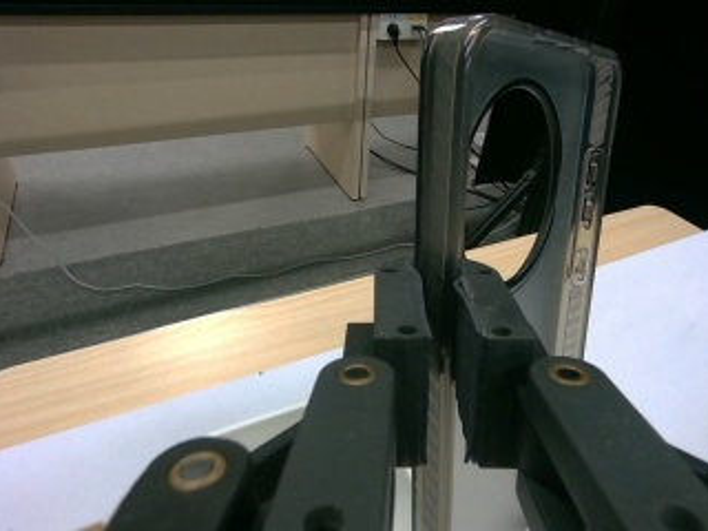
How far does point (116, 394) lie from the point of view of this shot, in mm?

Approximately 392mm.

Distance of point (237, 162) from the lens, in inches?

84.5in from the camera.

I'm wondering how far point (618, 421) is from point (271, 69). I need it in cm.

Around 158.7cm.

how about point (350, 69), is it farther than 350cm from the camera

no

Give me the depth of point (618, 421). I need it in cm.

The camera is 5.8cm from point (618, 421).

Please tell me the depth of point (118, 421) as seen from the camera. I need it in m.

I'd say 0.349m.

